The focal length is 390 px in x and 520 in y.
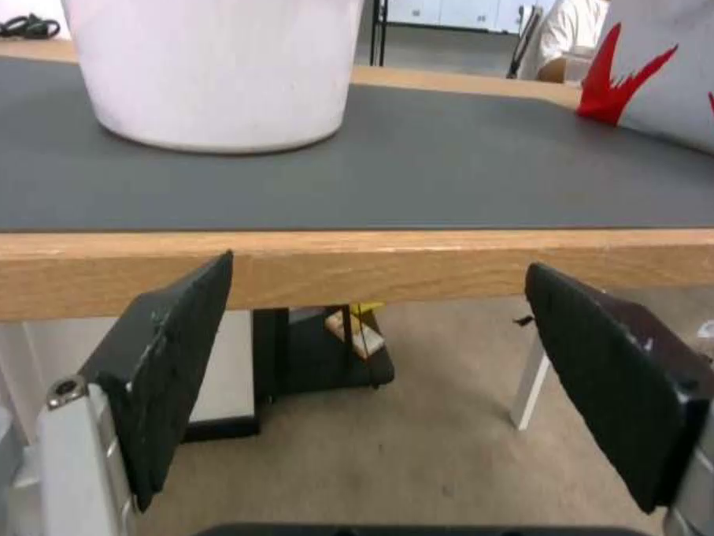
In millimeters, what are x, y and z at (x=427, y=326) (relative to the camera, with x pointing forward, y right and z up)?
(1577, 287, -180)

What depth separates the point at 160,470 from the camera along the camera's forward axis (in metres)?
0.085

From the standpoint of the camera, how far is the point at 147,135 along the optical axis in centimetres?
25.3

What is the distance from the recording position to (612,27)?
0.473 meters

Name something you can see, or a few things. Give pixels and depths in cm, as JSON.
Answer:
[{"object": "bowl", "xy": [216, 65], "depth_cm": 23.4}]

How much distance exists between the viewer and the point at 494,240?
8.77 inches

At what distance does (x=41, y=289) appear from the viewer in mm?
174

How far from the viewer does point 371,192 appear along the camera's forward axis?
24.9 centimetres

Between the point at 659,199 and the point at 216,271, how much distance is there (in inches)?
12.88

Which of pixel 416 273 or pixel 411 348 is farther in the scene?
pixel 411 348

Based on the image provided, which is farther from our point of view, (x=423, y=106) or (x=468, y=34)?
(x=468, y=34)

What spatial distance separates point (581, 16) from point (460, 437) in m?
1.705

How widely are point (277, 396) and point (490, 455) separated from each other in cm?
65.1

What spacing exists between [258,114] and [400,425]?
1.030 meters

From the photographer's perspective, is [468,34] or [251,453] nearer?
[251,453]

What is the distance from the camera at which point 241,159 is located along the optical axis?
0.266 meters

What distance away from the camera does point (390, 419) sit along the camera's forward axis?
1.181 metres

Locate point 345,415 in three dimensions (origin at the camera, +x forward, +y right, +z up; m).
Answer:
(1.170, -0.037, -0.338)
